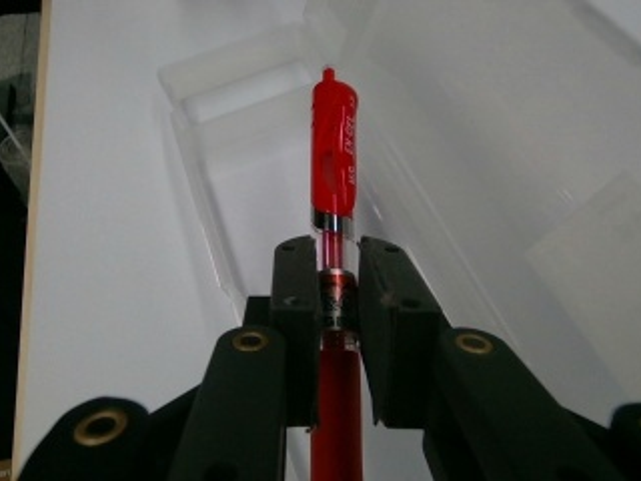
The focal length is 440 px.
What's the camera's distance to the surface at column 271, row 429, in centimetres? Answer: 5
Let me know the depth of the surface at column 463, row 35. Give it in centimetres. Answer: 22
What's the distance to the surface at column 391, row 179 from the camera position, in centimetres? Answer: 18
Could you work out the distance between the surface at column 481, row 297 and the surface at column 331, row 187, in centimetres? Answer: 8
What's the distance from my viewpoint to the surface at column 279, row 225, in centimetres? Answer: 18
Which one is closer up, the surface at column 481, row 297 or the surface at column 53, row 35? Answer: surface at column 481, row 297
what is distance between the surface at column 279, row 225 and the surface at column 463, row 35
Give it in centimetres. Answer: 14
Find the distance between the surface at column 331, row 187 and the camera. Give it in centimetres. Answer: 10
